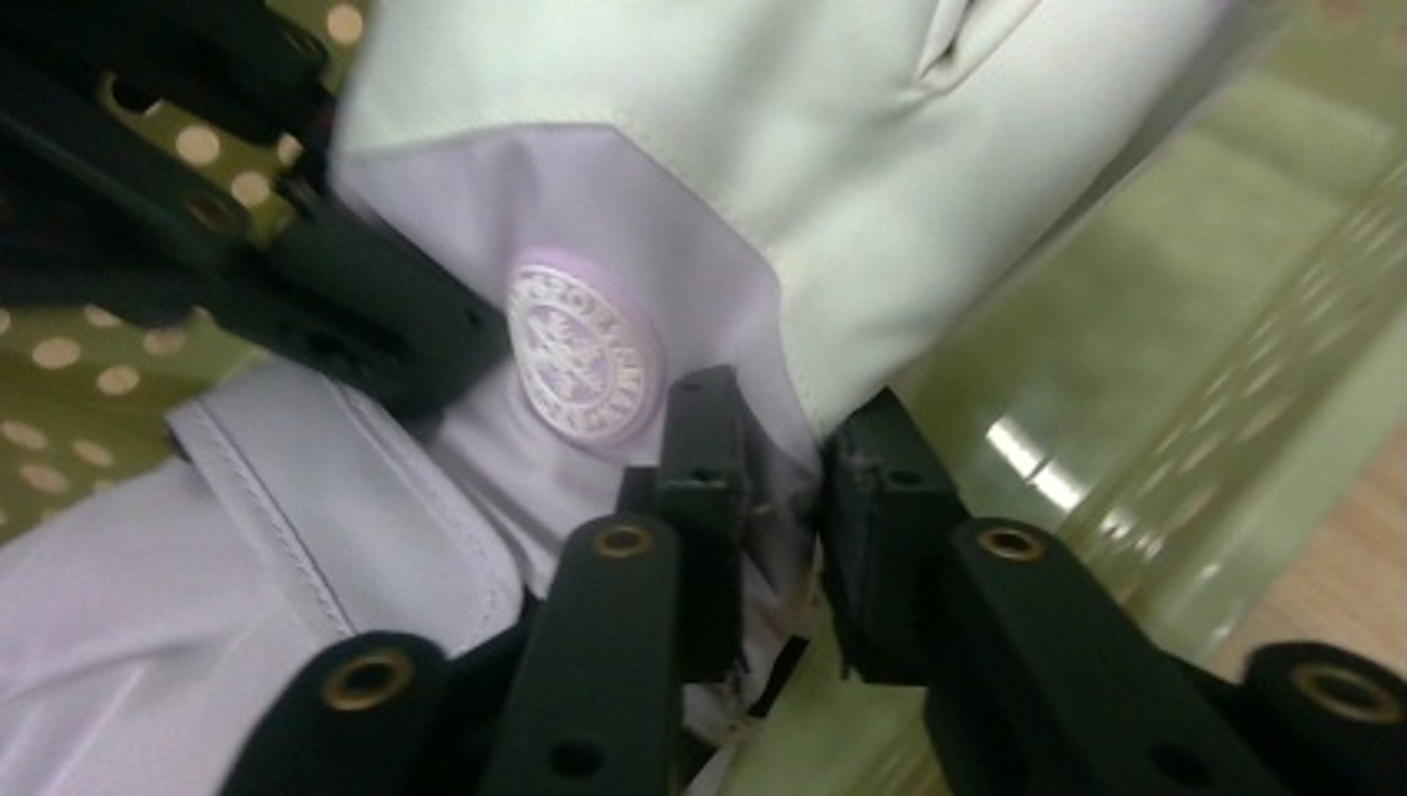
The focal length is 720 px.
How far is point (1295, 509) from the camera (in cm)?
14.1
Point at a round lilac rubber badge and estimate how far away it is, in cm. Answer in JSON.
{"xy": [582, 336], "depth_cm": 9.1}
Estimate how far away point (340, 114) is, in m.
0.110
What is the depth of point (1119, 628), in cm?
5.8
